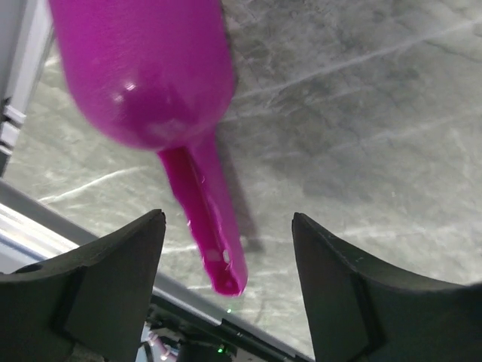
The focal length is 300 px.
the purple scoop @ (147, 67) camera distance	8.6 cm
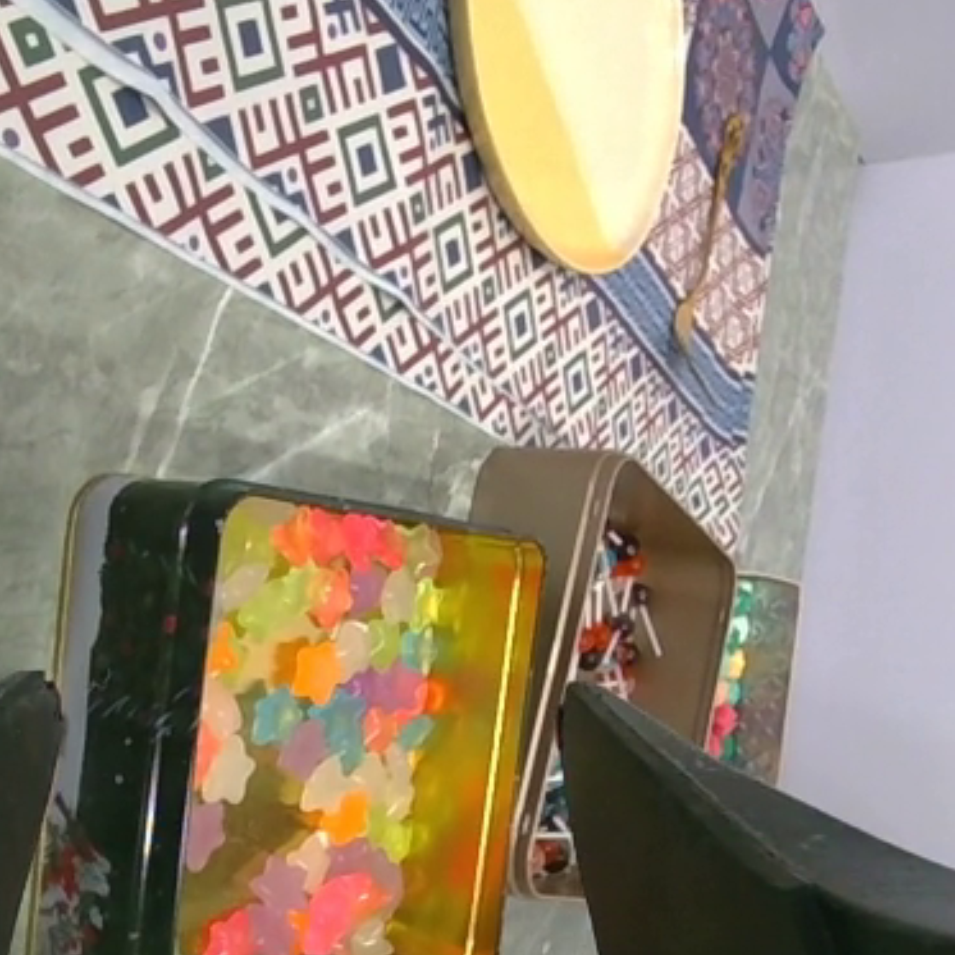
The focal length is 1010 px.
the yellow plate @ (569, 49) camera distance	43.0 cm
